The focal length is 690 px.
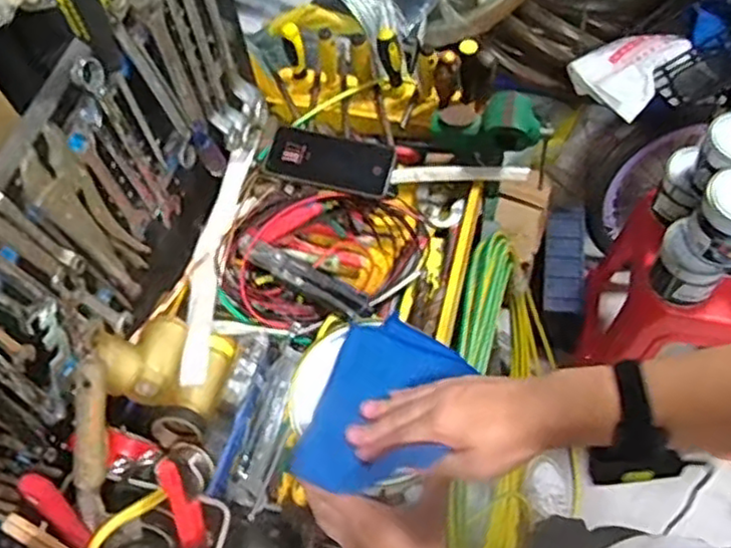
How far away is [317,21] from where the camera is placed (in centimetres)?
139.4

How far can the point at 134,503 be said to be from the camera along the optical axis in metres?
0.701

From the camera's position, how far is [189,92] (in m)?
0.755

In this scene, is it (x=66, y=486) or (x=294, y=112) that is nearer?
(x=66, y=486)

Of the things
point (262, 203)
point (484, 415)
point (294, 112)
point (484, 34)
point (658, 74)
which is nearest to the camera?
point (484, 415)

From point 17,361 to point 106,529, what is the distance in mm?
193

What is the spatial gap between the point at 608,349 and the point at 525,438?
1073 mm

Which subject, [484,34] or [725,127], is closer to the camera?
[725,127]

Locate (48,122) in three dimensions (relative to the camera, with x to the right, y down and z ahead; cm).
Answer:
(-25.0, -12.0, 56.1)

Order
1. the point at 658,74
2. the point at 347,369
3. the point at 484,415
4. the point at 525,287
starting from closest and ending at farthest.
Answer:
the point at 484,415
the point at 347,369
the point at 658,74
the point at 525,287

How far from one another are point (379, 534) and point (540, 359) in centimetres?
101.6

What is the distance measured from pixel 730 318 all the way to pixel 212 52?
863 mm

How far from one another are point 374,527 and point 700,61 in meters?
1.074

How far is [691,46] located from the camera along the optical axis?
1225 millimetres

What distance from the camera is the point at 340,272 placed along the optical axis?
0.912m

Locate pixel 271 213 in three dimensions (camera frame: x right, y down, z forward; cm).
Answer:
(-12.1, -7.8, 90.0)

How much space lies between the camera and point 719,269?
1001 mm

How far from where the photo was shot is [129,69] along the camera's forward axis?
644 mm

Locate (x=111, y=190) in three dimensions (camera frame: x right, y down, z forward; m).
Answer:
(-0.239, -0.079, 0.668)

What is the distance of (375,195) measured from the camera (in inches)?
34.99

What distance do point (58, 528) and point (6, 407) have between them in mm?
143

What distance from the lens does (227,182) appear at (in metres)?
0.918

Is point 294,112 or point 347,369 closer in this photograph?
point 347,369
